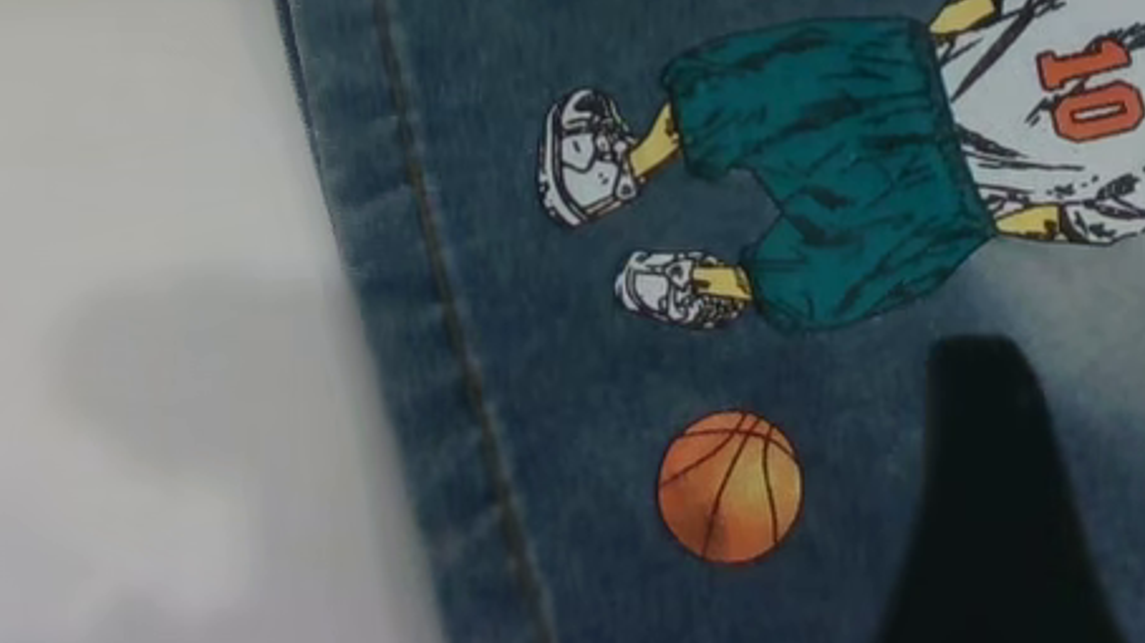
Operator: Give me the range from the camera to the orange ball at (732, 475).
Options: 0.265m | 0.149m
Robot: 0.265m
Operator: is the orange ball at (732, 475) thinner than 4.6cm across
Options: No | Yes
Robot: Yes
